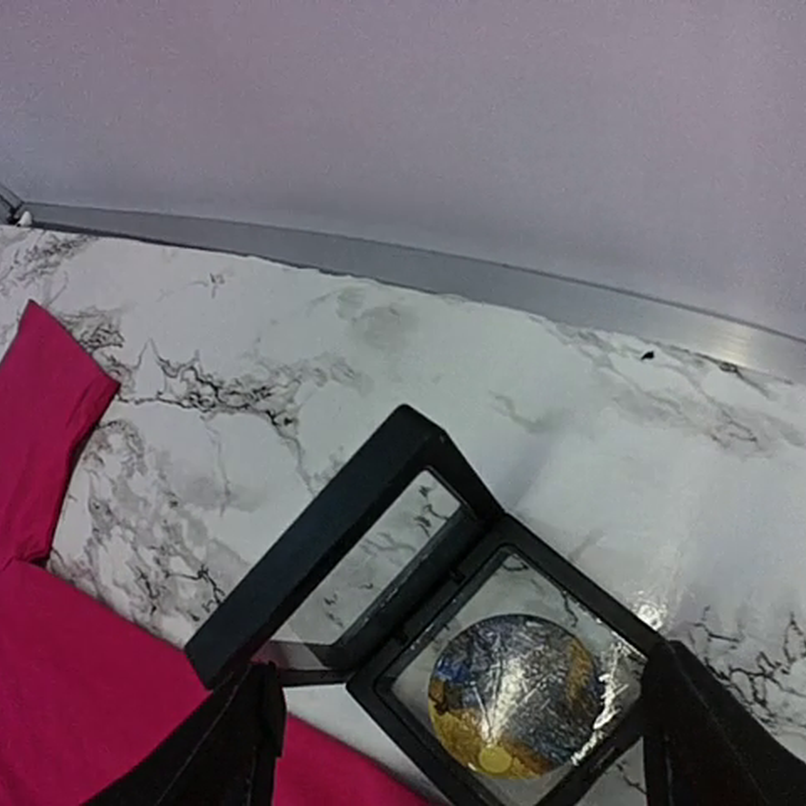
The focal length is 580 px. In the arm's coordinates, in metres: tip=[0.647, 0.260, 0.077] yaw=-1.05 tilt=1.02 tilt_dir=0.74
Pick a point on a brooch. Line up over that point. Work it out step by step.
Brooch: pixel (518, 692)
Where the gripper would land: (509, 694)
Error right in the picture: about 0.002 m
Error up in the picture: about 0.000 m
Picture right, in the arm's axes = (cos(yaw), sin(yaw)) = (cos(-1.05), sin(-1.05)) = (0.498, -0.867)
Picture up, in the arm's axes = (-sin(yaw), cos(yaw)) = (0.867, 0.498)
Move = error right * picture right + error up * picture up = 0.002 * (0.498, -0.867) + 0.000 * (0.867, 0.498) = (0.001, -0.002) m
Target = tip + move = (0.647, 0.260) + (0.001, -0.002) = (0.648, 0.258) m
Distance to move = sqrt(0.001^2 + (-0.002)^2) = 0.002 m
Lined up to begin with (within 0.02 m)? 0.002 < 0.02, so yes
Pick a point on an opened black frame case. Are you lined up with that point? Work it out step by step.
Opened black frame case: pixel (405, 571)
Where the gripper would land: (509, 694)
Error right in the picture: about -0.030 m
Error up in the picture: about 0.036 m
Picture right, in the arm's axes = (cos(yaw), sin(yaw)) = (cos(-1.05), sin(-1.05)) = (0.498, -0.867)
Picture up, in the arm's axes = (-sin(yaw), cos(yaw)) = (0.867, 0.498)
Move = error right * picture right + error up * picture up = -0.030 * (0.498, -0.867) + 0.036 * (0.867, 0.498) = (0.016, 0.044) m
Target = tip + move = (0.647, 0.260) + (0.016, 0.044) = (0.663, 0.304) m
Distance to move = sqrt(0.016^2 + 0.044^2) = 0.047 m
Lined up (within 0.02 m)? 0.047 >= 0.02, so no
